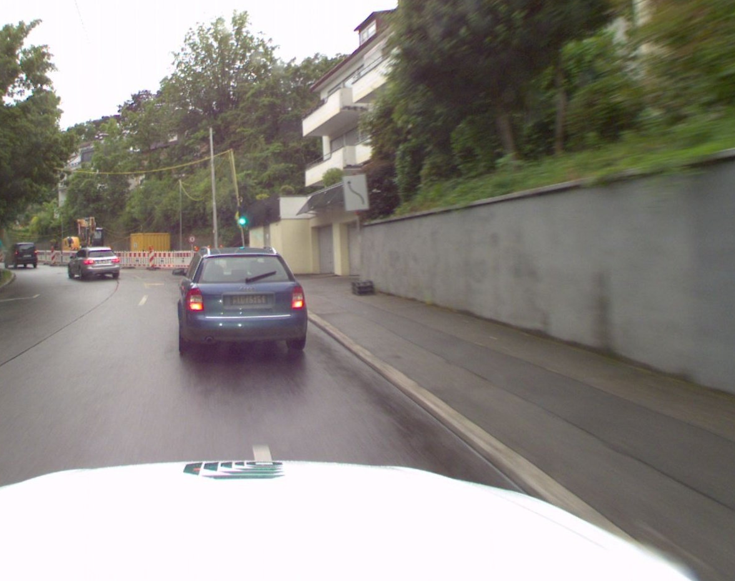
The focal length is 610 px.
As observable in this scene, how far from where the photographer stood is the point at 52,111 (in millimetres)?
20294

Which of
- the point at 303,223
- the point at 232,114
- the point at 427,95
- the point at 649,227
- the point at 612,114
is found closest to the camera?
the point at 649,227

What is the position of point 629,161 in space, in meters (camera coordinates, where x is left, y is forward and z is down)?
(-2.66, 7.14, -1.38)

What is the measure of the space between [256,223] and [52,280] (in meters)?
10.0

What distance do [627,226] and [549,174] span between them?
1820 millimetres

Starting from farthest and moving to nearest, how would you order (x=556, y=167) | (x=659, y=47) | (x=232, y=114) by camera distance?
(x=232, y=114) > (x=556, y=167) > (x=659, y=47)

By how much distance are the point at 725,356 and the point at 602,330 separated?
1.59m

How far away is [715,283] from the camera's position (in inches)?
238

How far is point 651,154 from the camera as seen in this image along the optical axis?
6.90 m

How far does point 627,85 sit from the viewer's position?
798cm

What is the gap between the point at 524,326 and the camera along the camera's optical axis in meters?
9.13

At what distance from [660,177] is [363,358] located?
3.59 metres

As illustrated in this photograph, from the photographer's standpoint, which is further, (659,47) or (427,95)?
(427,95)

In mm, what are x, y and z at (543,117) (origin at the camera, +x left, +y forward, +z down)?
(-3729, 14400, -3819)

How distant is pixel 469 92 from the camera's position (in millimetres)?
12007

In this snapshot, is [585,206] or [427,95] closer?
[585,206]

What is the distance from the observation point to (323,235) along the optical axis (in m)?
26.1

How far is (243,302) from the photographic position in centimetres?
708

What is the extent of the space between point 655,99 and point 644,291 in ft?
7.61

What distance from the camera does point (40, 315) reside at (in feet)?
40.2

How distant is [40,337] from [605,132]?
937 cm

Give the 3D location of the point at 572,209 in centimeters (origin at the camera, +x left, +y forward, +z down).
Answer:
(-232, 789, -98)

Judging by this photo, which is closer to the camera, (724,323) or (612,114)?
(724,323)
